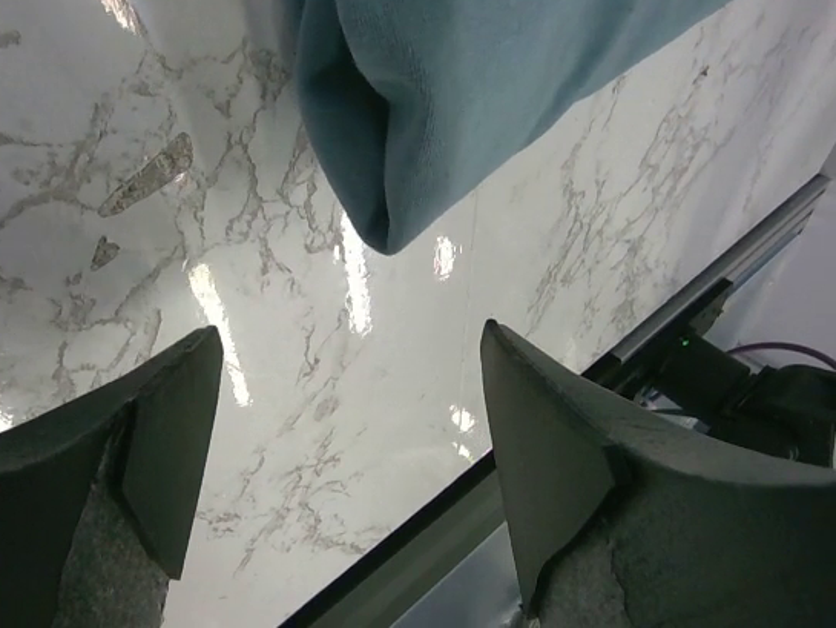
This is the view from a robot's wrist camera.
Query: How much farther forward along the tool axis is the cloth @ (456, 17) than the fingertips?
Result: Roughly 1.0 inches.
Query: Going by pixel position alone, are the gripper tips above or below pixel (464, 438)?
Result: Above.
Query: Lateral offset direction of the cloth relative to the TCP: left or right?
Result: Right.
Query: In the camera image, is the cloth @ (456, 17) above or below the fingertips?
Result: Above.
